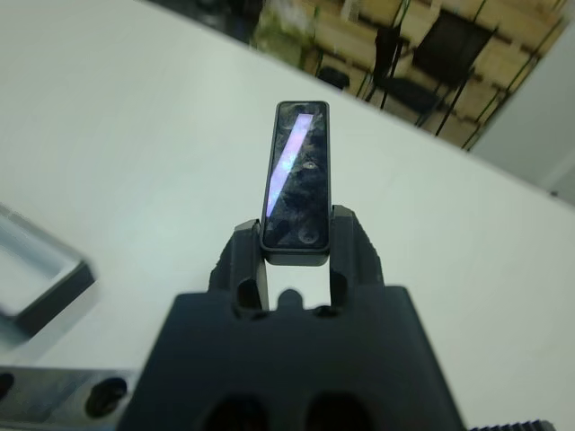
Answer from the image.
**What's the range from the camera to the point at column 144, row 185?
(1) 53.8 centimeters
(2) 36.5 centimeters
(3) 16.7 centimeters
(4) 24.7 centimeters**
(4)

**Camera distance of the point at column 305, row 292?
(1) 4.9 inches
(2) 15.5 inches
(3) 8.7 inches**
(3)

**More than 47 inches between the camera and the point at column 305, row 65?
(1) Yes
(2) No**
(1)

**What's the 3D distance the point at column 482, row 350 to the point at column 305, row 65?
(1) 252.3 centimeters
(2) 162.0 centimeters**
(1)

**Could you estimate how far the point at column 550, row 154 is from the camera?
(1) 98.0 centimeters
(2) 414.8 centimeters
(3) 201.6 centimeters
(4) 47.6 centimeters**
(3)

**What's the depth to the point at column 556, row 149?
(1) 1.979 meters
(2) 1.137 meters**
(1)

